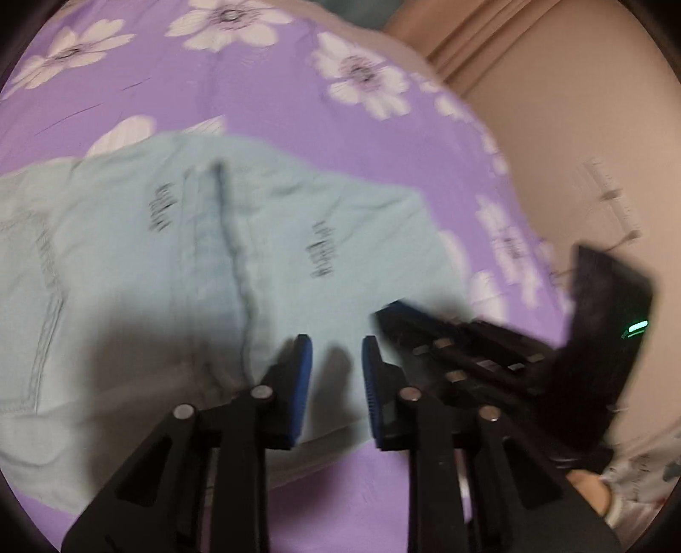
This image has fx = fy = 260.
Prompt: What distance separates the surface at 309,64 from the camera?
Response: approximately 31 cm

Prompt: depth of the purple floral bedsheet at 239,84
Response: approximately 22 cm

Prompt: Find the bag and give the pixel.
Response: not in frame

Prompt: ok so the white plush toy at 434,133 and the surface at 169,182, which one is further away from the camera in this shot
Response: no white plush toy visible

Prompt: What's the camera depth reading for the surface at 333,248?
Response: approximately 17 cm

